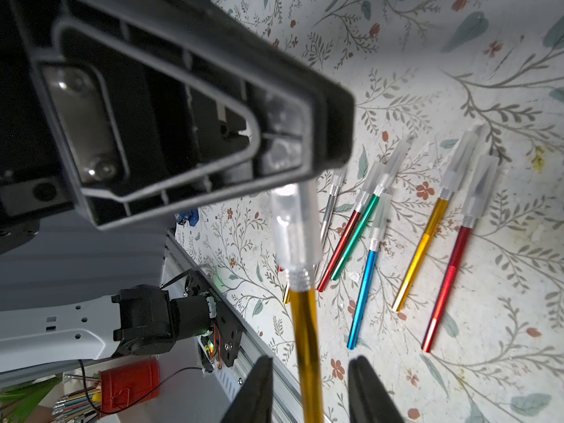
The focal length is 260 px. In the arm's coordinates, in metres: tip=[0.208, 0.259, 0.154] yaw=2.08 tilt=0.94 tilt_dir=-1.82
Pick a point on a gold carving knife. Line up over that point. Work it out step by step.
Gold carving knife: pixel (306, 336)
Going straight down, the gripper lands at: (316, 370)
Offset right in the picture ≈ 0.008 m, ignoring height (the point only appears left of the landing spot because of the viewpoint)
Offset up in the picture ≈ 0.015 m
Picture right, in the arm's axes = (cos(yaw), sin(yaw)) = (cos(2.08), sin(2.08)) = (-0.487, 0.873)
Picture up, in the arm's axes = (-sin(yaw), cos(yaw)) = (-0.873, -0.487)
Move = offset right × picture right + offset up × picture up = 0.008 × (-0.487, 0.873) + 0.015 × (-0.873, -0.487) = (-0.017, 0.000) m
Target = tip + move = (0.208, 0.259) + (-0.017, 0.000) = (0.191, 0.259) m
Length of the move = √((-0.017)² + 0.000²) = 0.017 m
Lined up already (within 0.02 m)? 0.017 < 0.02, so yes
